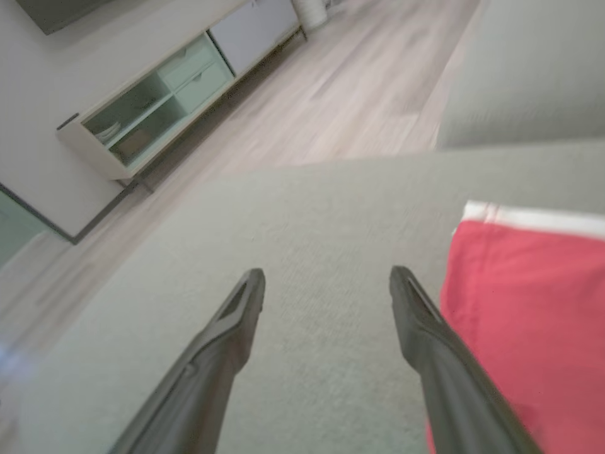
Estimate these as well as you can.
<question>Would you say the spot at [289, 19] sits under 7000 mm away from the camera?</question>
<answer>Yes</answer>
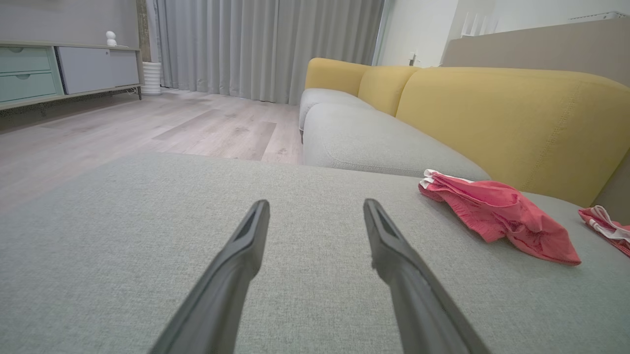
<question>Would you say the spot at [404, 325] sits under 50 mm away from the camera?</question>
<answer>No</answer>
